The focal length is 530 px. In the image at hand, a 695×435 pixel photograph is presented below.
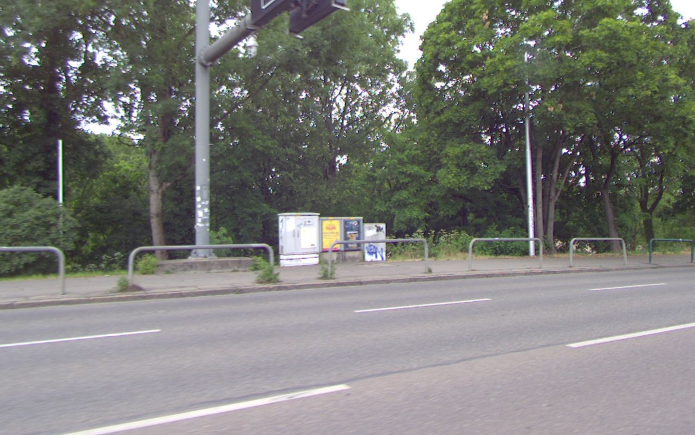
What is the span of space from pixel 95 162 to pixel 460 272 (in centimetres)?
1630

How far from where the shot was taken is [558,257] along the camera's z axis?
1840 cm

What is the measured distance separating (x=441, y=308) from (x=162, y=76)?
435 inches

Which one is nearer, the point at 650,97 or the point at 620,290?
the point at 620,290

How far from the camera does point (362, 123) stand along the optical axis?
34823 millimetres

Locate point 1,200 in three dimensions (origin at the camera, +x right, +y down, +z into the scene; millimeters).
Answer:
(-8197, -372, 12174)

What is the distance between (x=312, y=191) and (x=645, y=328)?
22006mm

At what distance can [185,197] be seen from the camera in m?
27.0

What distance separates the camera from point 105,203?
1116 inches

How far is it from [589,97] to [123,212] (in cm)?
2118

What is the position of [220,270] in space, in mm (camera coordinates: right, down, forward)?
(-3109, 1233, 12899)

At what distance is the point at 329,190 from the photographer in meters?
28.8

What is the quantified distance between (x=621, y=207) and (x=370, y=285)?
76.0ft

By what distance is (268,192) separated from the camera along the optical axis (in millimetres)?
29703

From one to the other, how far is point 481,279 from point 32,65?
63.1 ft

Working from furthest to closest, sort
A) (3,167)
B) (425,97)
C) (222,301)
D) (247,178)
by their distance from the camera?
(247,178)
(425,97)
(3,167)
(222,301)

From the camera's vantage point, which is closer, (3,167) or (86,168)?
(3,167)

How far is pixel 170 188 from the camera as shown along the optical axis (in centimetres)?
2668

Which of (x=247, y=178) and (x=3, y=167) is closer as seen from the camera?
(x=3, y=167)

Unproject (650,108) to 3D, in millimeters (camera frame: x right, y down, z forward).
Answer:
(11261, -3912, 20510)

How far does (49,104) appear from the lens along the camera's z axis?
21.8 m

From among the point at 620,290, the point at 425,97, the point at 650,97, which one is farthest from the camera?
the point at 425,97

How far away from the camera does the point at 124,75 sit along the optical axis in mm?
14701
